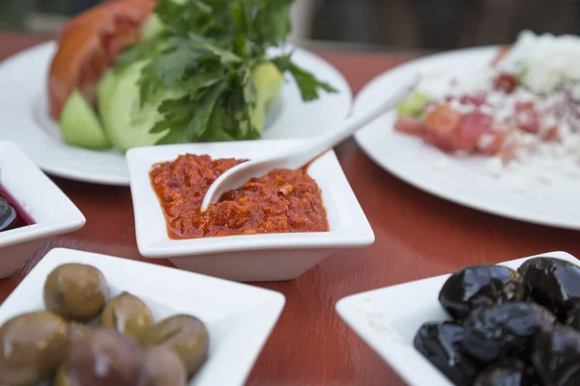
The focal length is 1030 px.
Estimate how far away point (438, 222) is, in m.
0.441
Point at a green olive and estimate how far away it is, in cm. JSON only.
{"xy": [75, 291], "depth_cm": 32.4}
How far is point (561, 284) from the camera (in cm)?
33.1
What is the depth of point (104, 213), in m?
0.436
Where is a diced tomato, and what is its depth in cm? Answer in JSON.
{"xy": [441, 126], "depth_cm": 47.8}
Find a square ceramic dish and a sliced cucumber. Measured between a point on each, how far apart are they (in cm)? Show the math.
Square ceramic dish: at (246, 246), depth ~ 35.6 cm
Sliced cucumber: at (132, 111), depth ~ 46.8 cm
Gap in the image plane ~ 7.9 cm
Depth gap = 46.8 - 35.6 = 11.2 cm
Straight-line distance = sqrt(gap in the image plane**2 + depth gap**2) = sqrt(7.9**2 + 11.2**2) = 13.7 cm
